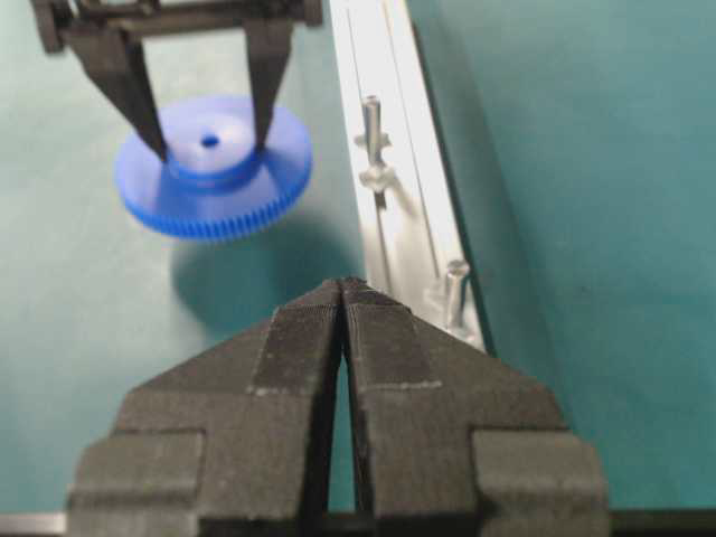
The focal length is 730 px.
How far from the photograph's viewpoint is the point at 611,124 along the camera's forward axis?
498 millimetres

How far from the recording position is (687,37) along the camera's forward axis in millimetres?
537

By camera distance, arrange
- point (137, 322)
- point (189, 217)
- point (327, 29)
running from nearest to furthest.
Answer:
point (189, 217)
point (137, 322)
point (327, 29)

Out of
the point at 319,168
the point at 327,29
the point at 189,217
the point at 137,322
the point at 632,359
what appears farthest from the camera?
the point at 327,29

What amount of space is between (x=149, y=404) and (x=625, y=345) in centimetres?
37.3

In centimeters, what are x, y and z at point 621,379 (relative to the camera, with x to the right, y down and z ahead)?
(14.7, 5.5, 39.9)

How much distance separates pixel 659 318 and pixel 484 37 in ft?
0.86

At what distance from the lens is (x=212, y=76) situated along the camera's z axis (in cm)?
56.3

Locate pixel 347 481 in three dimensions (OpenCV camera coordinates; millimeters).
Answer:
(-3, 105, 376)

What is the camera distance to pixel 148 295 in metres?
0.46

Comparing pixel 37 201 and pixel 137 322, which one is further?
pixel 37 201

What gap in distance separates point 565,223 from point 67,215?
1.095 feet

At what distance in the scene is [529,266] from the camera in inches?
17.45

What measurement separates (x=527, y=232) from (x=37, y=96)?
392 millimetres

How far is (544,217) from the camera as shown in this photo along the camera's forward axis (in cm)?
46.2

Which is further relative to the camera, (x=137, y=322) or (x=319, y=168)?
(x=319, y=168)

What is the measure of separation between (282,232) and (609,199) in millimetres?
211

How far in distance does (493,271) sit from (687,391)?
126 millimetres

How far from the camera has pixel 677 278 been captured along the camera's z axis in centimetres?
43.0

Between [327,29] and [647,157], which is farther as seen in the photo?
[327,29]

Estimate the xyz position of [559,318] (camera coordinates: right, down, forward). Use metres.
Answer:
(0.120, 0.023, 0.423)

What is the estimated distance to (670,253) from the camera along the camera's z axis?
439 millimetres

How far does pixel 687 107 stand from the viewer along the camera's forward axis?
500 millimetres
